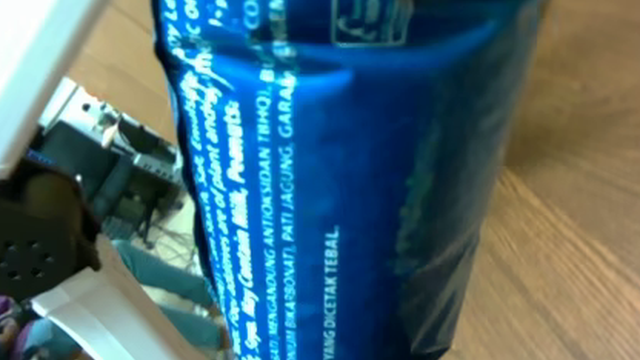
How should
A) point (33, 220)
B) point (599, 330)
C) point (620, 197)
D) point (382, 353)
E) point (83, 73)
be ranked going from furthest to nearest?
1. point (83, 73)
2. point (620, 197)
3. point (599, 330)
4. point (33, 220)
5. point (382, 353)

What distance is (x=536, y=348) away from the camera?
0.430 meters

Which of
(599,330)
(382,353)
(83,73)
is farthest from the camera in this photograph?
(83,73)

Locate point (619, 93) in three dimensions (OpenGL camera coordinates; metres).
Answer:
(0.299, 0.087, -0.482)

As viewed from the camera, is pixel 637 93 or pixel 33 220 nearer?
pixel 33 220

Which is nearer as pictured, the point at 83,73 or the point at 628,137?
the point at 628,137

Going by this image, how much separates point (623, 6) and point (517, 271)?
31.9 cm

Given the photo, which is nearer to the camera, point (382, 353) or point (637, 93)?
point (382, 353)

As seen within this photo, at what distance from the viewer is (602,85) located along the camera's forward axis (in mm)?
502

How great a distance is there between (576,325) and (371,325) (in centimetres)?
41.9

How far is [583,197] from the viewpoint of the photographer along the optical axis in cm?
46.0

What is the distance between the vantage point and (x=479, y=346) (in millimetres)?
472

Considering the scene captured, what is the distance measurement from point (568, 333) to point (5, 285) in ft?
1.411

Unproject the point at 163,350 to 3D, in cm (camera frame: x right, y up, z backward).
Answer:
(-13.4, -14.6, -44.6)

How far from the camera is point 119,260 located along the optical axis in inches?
16.81

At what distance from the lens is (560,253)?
452 millimetres

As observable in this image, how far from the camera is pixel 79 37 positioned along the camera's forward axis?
0.318 meters

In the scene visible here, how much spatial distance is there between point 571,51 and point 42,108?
1.748 feet

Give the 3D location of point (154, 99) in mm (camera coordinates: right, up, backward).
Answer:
(-312, 154, -947)

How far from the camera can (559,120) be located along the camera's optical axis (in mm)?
522

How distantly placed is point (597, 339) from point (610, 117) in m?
0.214

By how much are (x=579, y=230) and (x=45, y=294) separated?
443mm

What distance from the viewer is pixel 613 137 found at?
0.465m
